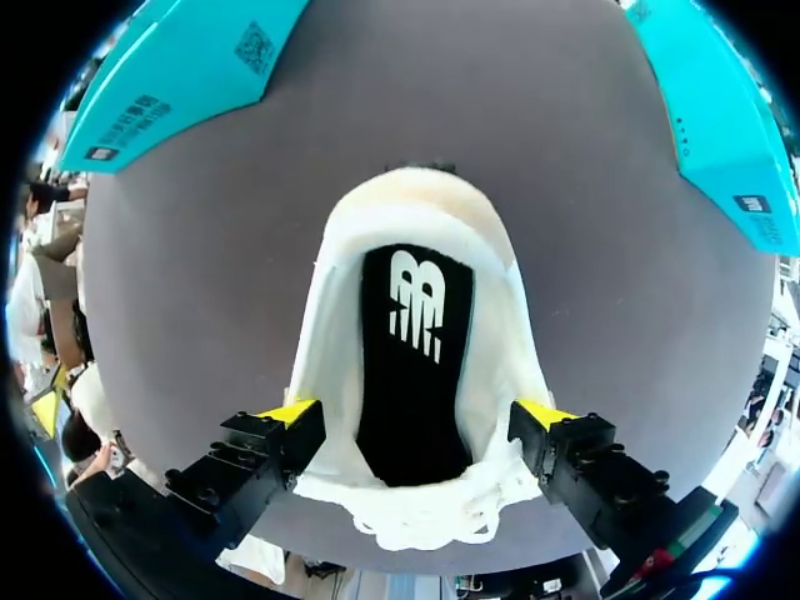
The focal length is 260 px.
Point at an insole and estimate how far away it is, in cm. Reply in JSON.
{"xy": [418, 293], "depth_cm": 13.3}
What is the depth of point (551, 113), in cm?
14.3
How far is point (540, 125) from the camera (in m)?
0.147
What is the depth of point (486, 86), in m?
0.142
